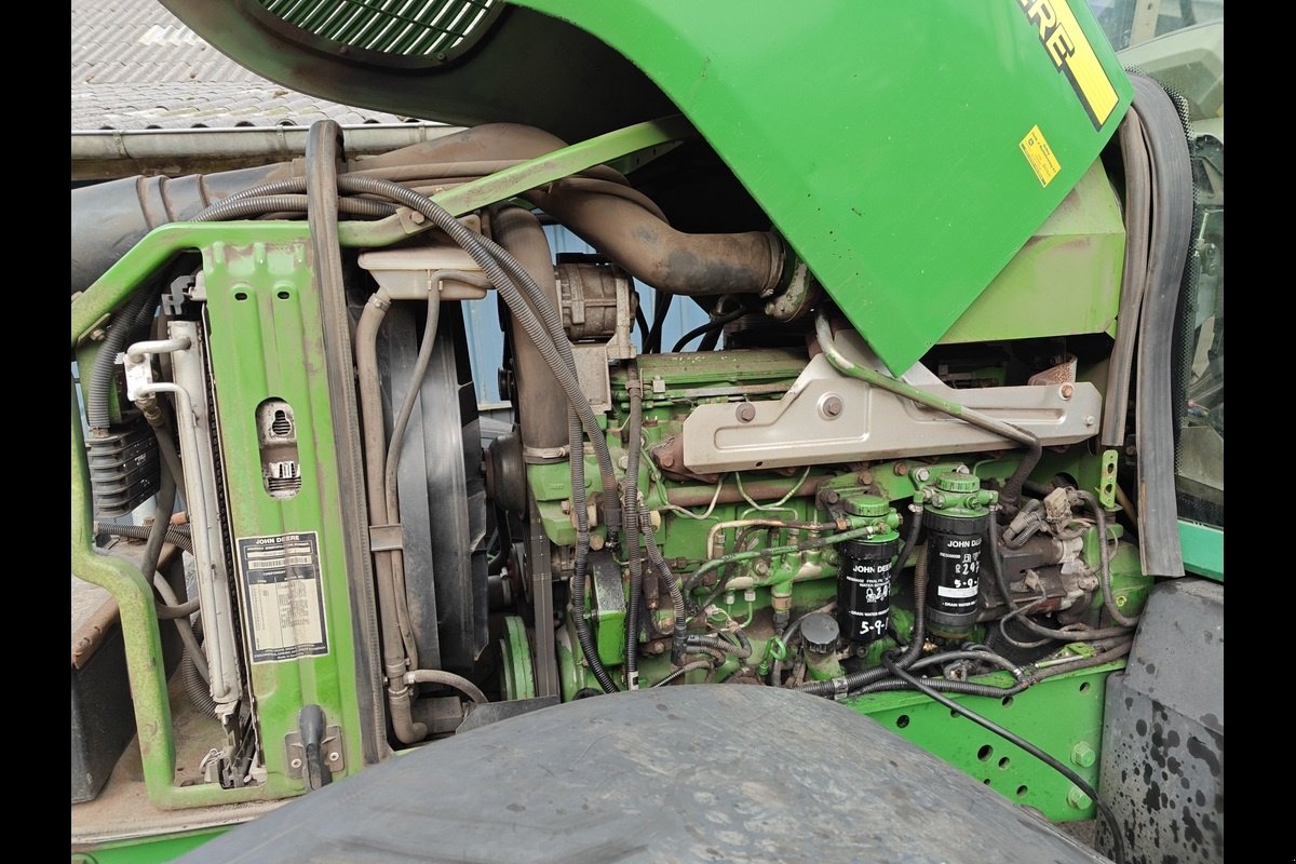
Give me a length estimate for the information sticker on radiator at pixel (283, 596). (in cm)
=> 17 cm
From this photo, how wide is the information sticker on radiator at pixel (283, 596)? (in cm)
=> 10 cm
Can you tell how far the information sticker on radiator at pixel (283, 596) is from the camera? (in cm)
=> 118 cm
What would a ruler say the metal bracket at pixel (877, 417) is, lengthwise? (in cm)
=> 64 cm
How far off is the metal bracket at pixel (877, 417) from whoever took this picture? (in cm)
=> 138 cm
